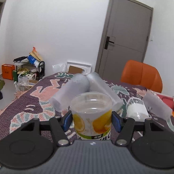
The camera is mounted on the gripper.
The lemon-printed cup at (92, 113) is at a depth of 10.8 cm.
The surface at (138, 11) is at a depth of 122.3 cm.
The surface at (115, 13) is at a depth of 130.9 cm.
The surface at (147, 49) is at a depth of 148.1 cm.
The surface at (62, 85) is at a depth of 44.0 cm.
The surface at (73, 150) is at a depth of 5.1 cm.
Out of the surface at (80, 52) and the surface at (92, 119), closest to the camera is the surface at (92, 119).
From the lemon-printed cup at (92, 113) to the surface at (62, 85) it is 35.4 cm.
